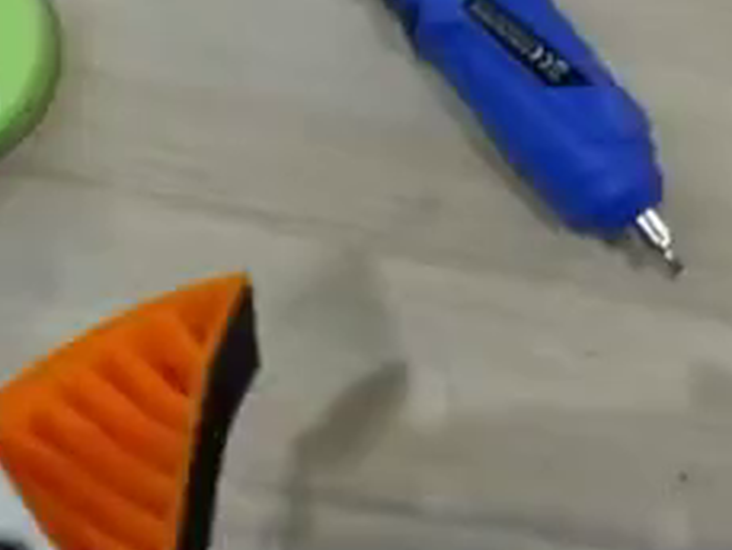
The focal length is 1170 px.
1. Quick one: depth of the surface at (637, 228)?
I'd estimate 0.423m.
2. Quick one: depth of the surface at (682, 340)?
I'd estimate 0.439m.
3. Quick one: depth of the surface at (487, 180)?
I'd estimate 0.435m.
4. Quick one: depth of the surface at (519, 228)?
I'd estimate 0.436m.
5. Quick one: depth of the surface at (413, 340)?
I'd estimate 0.434m.
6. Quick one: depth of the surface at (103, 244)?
I'd estimate 0.428m.
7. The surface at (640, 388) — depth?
Its depth is about 0.439m.
